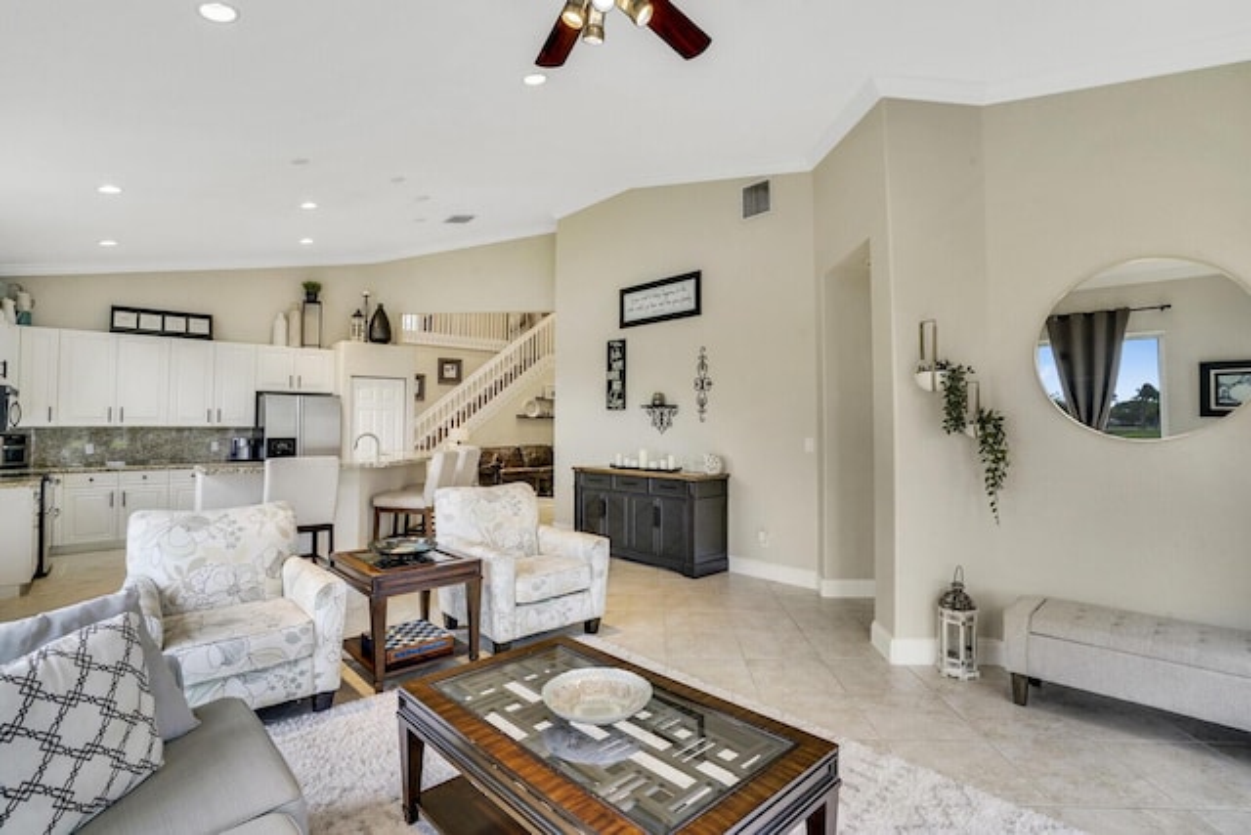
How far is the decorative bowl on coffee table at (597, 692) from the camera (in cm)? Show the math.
Edge pixels: (541, 695), (652, 695)
Physical span ≈ 34.7 cm
Apparent span = 652 − 541 = 111 px
Focal length ≈ 620 px
Depth = focal length × physical span ÷ apparent span = 620 × 34.7 ÷ 111 = 193.8 cm
